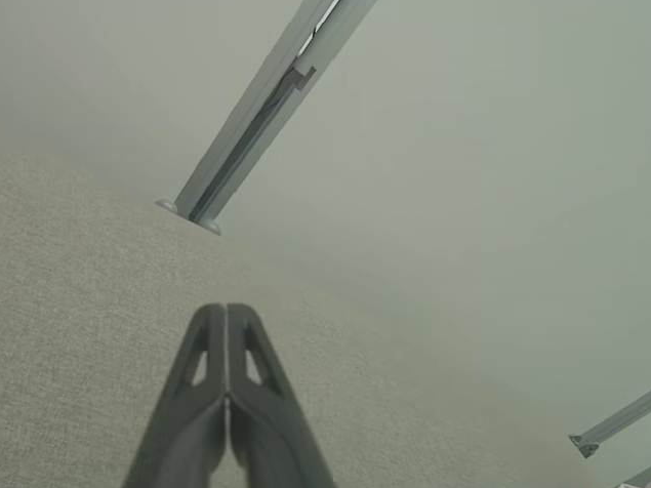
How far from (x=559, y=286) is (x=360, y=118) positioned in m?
0.489

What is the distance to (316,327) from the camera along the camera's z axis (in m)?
0.433

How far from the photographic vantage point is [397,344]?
0.528 metres

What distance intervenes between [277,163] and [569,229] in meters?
0.490

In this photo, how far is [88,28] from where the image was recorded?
0.589 m

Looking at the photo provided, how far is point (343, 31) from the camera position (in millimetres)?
670

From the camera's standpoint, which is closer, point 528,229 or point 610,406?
point 528,229

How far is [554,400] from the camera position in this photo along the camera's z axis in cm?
111.9

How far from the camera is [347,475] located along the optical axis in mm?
303

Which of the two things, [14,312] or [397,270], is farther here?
[397,270]

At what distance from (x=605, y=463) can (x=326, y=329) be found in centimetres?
109.1

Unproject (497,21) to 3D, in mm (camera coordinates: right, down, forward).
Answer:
(213, -281, 700)

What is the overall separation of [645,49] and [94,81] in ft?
2.382

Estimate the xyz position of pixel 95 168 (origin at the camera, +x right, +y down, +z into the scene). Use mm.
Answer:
(-324, -109, 682)

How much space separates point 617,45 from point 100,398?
0.786 meters

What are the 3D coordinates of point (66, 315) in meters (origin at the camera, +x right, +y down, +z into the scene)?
(-0.137, 0.037, 0.248)

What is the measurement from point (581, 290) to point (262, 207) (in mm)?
591

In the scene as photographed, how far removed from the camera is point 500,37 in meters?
0.711

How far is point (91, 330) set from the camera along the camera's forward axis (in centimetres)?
25.2

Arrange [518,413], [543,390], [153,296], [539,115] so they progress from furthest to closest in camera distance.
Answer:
[543,390] > [539,115] > [518,413] > [153,296]

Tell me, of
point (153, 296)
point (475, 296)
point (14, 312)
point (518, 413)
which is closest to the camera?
point (14, 312)

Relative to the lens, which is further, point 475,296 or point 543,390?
point 543,390

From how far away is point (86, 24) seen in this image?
58.6 cm
